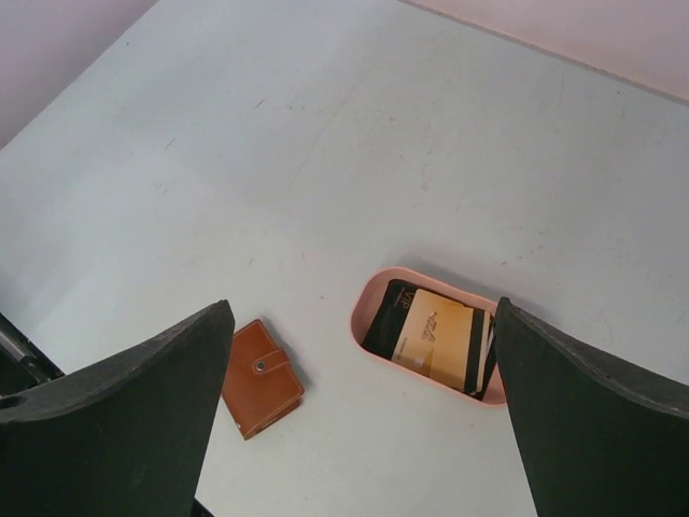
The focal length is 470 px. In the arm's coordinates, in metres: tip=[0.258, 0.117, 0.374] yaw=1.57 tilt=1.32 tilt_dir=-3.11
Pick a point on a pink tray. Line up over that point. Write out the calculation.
Pink tray: at (395, 274)
Going straight down, the gripper lands at: (411, 420)
Gap right in the image ≈ -0.010 m
Gap up in the image ≈ 0.151 m
Image right, in the arm's axes = (cos(yaw), sin(yaw)) = (cos(1.57), sin(1.57)) = (0.001, 1.000)
Image up, in the arm's axes = (-sin(yaw), cos(yaw)) = (-1.000, 0.001)
Move = gap right × image right + gap up × image up = -0.010 × (0.001, 1.000) + 0.151 × (-1.000, 0.001) = (-0.151, -0.010) m
Goal = tip + move = (0.258, 0.117) + (-0.151, -0.010) = (0.107, 0.107) m
Distance to move = √((-0.151)² + (-0.010)²) = 0.151 m
Lined up before moving (within 0.02 m)? 0.151 ≥ 0.02, so no
